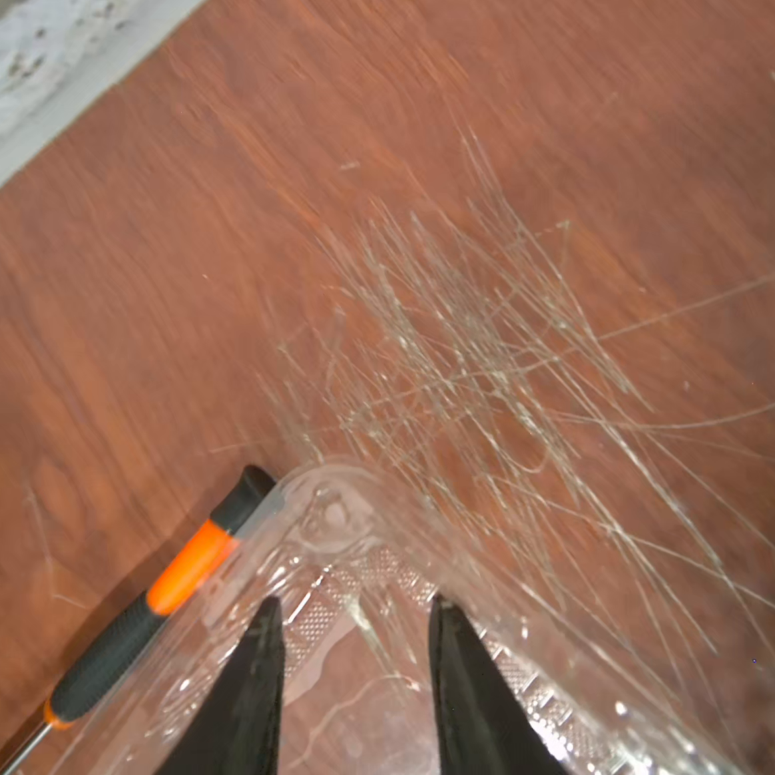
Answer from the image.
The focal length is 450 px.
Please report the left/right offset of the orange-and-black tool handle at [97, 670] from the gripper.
8.8 centimeters to the left
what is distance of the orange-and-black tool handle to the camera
around 14.5 centimeters
